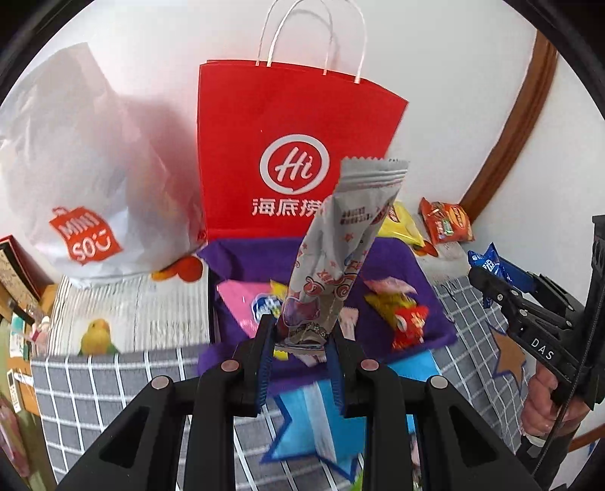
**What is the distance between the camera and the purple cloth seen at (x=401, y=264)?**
Estimated at 15.2 in.

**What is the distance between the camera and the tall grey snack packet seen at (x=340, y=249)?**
Estimated at 3.0 in.

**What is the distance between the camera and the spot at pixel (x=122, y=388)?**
Estimated at 7.2 in.

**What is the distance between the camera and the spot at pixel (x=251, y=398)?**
Estimated at 2.5 in.

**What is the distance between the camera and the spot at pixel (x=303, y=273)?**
Estimated at 3.3 in.

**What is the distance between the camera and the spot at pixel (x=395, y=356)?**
Estimated at 9.8 in.

